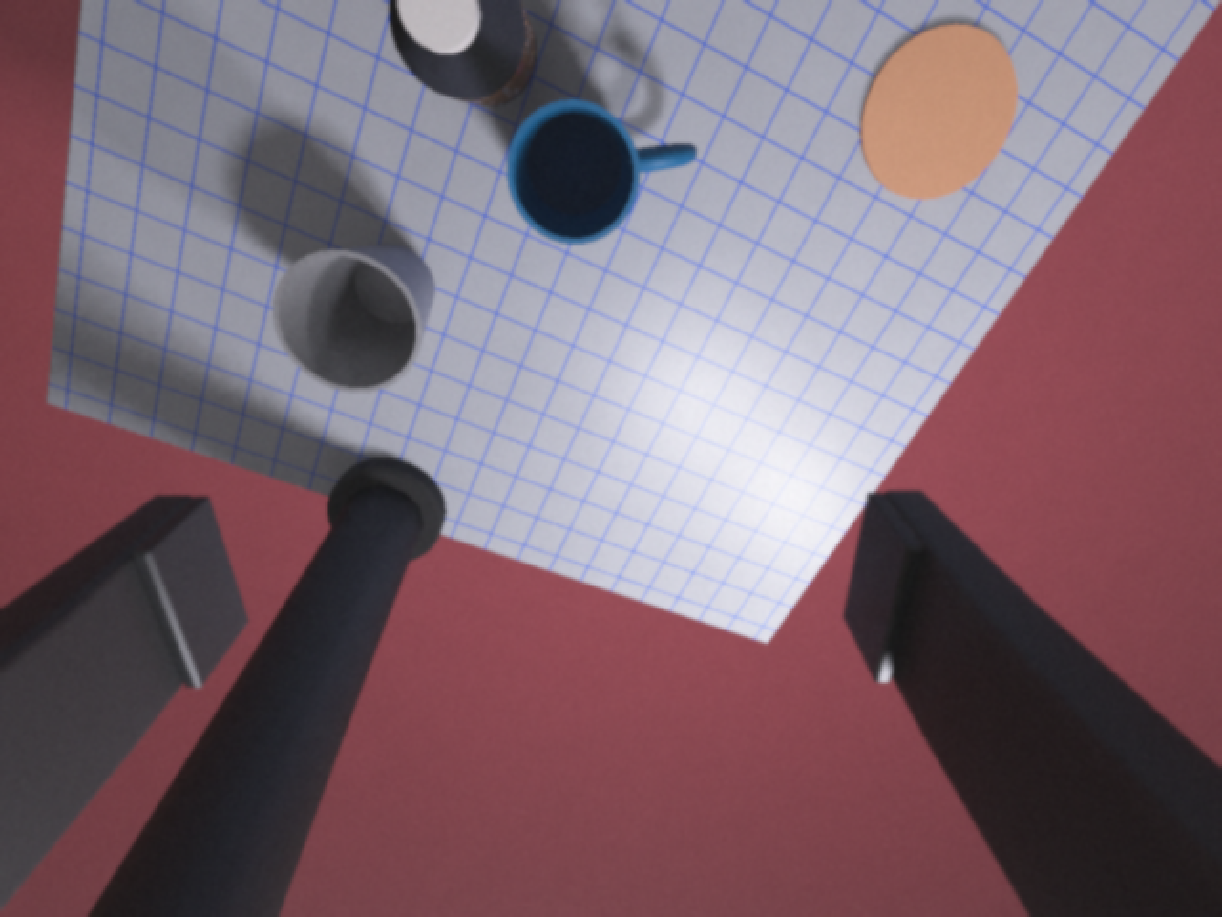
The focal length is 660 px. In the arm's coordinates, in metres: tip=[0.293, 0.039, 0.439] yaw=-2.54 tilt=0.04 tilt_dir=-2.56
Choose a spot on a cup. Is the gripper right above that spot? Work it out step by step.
Cup: at (356, 314)
Spot straight below the gripper: (569, 228)
Gap right in the picture: about -0.146 m
Gap up in the picture: about -0.052 m
Picture right, in the arm's axes = (cos(yaw), sin(yaw)) = (cos(-2.54), sin(-2.54)) = (-0.824, -0.566)
Picture up, in the arm's axes = (-sin(yaw), cos(yaw)) = (0.566, -0.824)
Move = gap right * picture right + gap up * picture up = -0.146 * (-0.824, -0.566) + (-0.052) * (0.566, -0.824) = (0.091, 0.125) m
Target = tip + move = (0.293, 0.039) + (0.091, 0.125) = (0.384, 0.164) m
Length of the move = sqrt(0.091^2 + 0.125^2) = 0.155 m
Lined up (within 0.02 m)? 0.155 >= 0.02, so no
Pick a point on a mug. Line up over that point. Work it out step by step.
Mug: at (581, 170)
Spot straight below the gripper: (569, 228)
Gap right in the picture: about 0.009 m
Gap up in the picture: about 0.036 m
Picture right, in the arm's axes = (cos(yaw), sin(yaw)) = (cos(-2.54), sin(-2.54)) = (-0.824, -0.566)
Picture up, in the arm's axes = (-sin(yaw), cos(yaw)) = (0.566, -0.824)
Move = gap right * picture right + gap up * picture up = 0.009 * (-0.824, -0.566) + 0.036 * (0.566, -0.824) = (0.013, -0.035) m
Target = tip + move = (0.293, 0.039) + (0.013, -0.035) = (0.306, 0.004) m
Length of the move = sqrt(0.013^2 + (-0.035)^2) = 0.037 m
Already lined up (within 0.02 m)? 0.037 >= 0.02, so no
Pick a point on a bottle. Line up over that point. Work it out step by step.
Bottle: at (472, 60)
Spot straight below the gripper: (569, 228)
Gap right in the picture: about -0.038 m
Gap up in the picture: about 0.088 m
Picture right, in the arm's axes = (cos(yaw), sin(yaw)) = (cos(-2.54), sin(-2.54)) = (-0.824, -0.566)
Picture up, in the arm's axes = (-sin(yaw), cos(yaw)) = (0.566, -0.824)
Move = gap right * picture right + gap up * picture up = -0.038 * (-0.824, -0.566) + 0.088 * (0.566, -0.824) = (0.081, -0.051) m
Target = tip + move = (0.293, 0.039) + (0.081, -0.051) = (0.374, -0.012) m
Length of the move = sqrt(0.081^2 + (-0.051)^2) = 0.096 m
Already lined up (within 0.02 m)? 0.096 >= 0.02, so no
